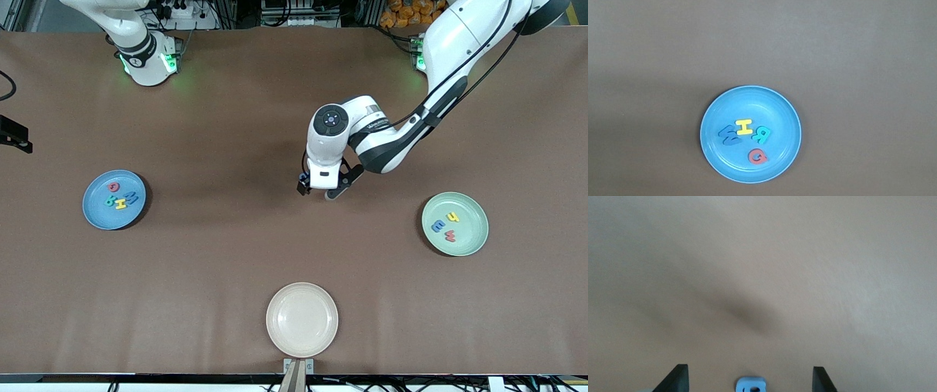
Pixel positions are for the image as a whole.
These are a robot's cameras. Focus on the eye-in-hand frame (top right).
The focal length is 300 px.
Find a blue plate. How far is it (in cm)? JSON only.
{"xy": [711, 147], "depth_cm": 59.6}
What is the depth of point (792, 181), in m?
0.626
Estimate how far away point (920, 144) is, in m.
0.614
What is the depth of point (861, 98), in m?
0.594
